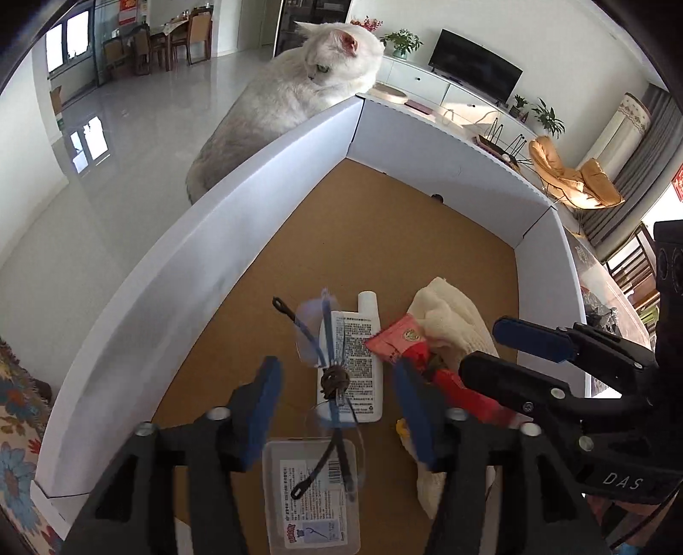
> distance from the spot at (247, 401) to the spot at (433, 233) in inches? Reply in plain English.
11 in
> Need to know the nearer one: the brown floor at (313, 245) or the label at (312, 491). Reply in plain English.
Should be the label.
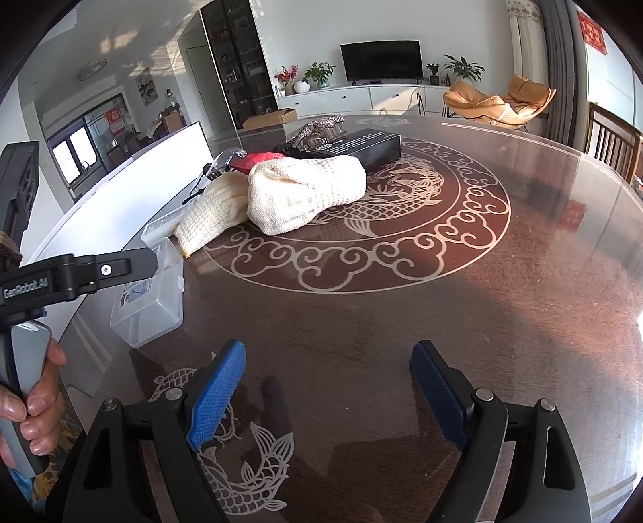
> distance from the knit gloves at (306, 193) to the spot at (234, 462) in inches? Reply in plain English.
7 in
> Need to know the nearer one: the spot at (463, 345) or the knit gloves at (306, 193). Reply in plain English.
Should be the spot at (463, 345).
